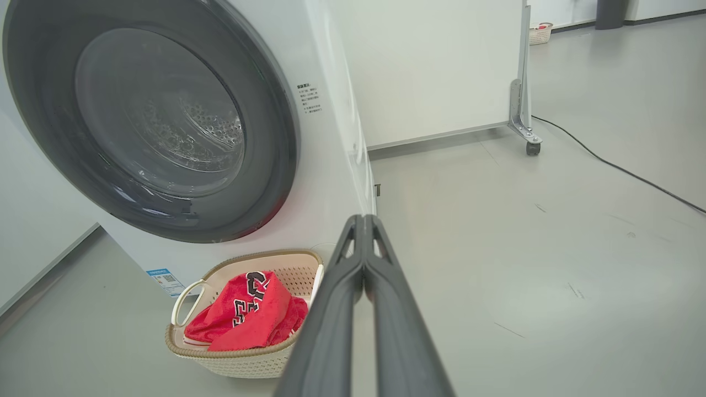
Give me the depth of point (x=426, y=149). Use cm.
Roughly 119.0 cm from the viewpoint.
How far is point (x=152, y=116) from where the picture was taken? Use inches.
Roughly 18.8 in from the viewpoint.
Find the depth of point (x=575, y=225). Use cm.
65.2 cm, roughly.
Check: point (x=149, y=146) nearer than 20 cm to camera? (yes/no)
no
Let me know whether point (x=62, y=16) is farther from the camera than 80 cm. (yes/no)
no
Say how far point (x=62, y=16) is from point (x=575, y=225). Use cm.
Best guess: 104.4 cm.
